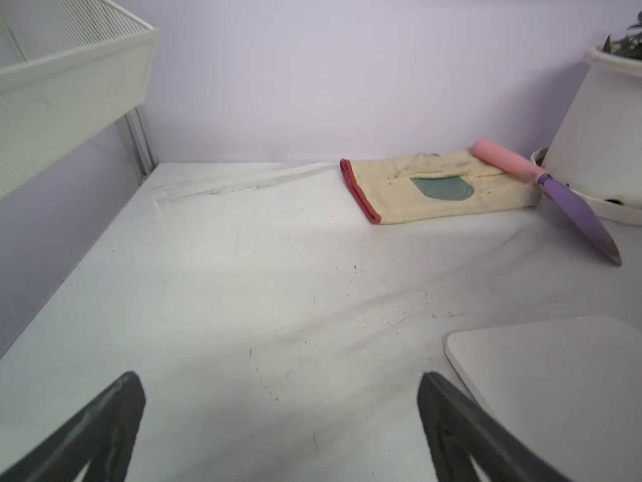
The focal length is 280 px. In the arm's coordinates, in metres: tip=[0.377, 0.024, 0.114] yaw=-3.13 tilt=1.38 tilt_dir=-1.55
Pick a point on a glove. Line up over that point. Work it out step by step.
Glove: at (441, 190)
Where the gripper would land: (293, 479)
Gap right in the picture ≈ 0.200 m
Gap up in the picture ≈ 0.274 m
Picture right, in the arm's axes = (cos(yaw), sin(yaw)) = (cos(-3.13), sin(-3.13)) = (-1.000, -0.012)
Picture up, in the arm's axes = (-sin(yaw), cos(yaw)) = (0.012, -1.000)
Move = gap right × picture right + gap up × picture up = 0.200 × (-1.000, -0.012) + 0.274 × (0.012, -1.000) = (-0.197, -0.276) m
Target = tip + move = (0.377, 0.024) + (-0.197, -0.276) = (0.180, -0.252) m
Length of the move = √((-0.197)² + (-0.276)²) = 0.339 m
Lined up already (within 0.02 m)? 0.339 ≥ 0.02, so no
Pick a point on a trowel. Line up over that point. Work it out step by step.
Trowel: at (577, 209)
Where the gripper would land: (293, 479)
Gap right in the picture ≈ 0.302 m
Gap up in the picture ≈ 0.198 m
Picture right, in the arm's axes = (cos(yaw), sin(yaw)) = (cos(-3.13), sin(-3.13)) = (-1.000, -0.012)
Picture up, in the arm's axes = (-sin(yaw), cos(yaw)) = (0.012, -1.000)
Move = gap right × picture right + gap up × picture up = 0.302 × (-1.000, -0.012) + 0.198 × (0.012, -1.000) = (-0.300, -0.202) m
Target = tip + move = (0.377, 0.024) + (-0.300, -0.202) = (0.077, -0.178) m
Length of the move = √((-0.300)² + (-0.202)²) = 0.362 m
Lined up already (within 0.02 m)? 0.362 ≥ 0.02, so no
